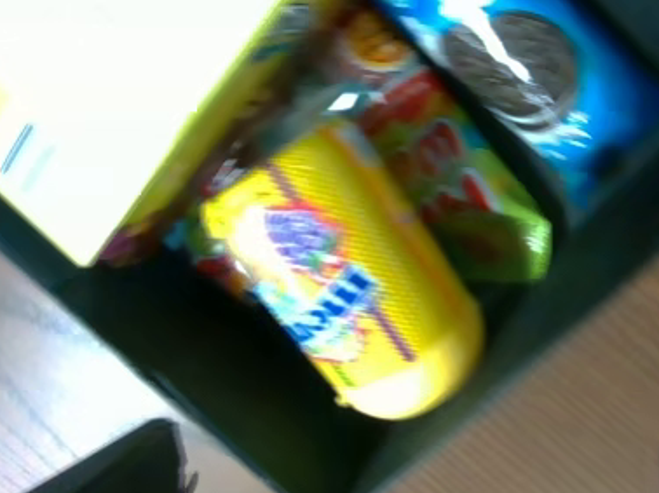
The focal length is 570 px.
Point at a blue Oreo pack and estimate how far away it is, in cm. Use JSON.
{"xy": [483, 7], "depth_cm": 16.8}
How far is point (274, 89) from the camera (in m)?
0.185
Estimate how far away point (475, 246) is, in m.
0.210
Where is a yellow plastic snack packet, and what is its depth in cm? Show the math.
Location: (321, 230)
Endpoints: (268, 160), (442, 402)
Span in the image = sqrt((442 - 268)^2 + (402 - 160)^2) = 298 px
True span: about 9.0 cm
Distance from the camera = focal length * true span / span in the image = 570 * 9.0 / 298 = 17.2 cm
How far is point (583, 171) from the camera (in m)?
0.183
